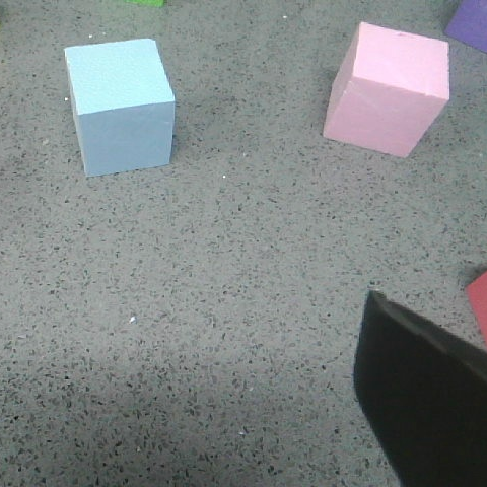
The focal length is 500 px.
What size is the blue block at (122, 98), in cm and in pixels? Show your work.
True span ≈ 8.3 cm
Edge pixels: (114, 42), (133, 169)
Apparent span = √((133 - 114)² + (169 - 42)²) = 128 px
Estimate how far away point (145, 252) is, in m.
0.312
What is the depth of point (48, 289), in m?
0.294
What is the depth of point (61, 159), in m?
0.347
